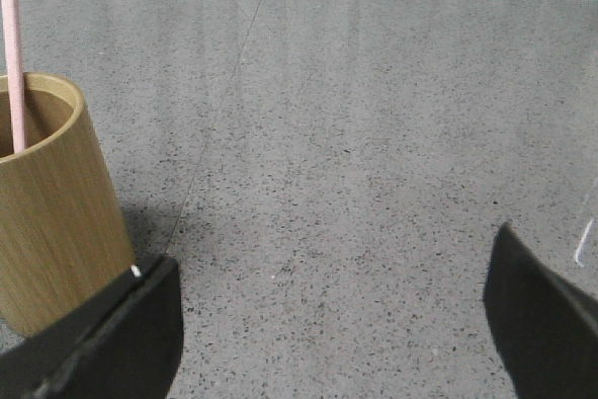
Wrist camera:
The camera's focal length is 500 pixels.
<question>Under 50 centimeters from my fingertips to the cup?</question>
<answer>Yes</answer>
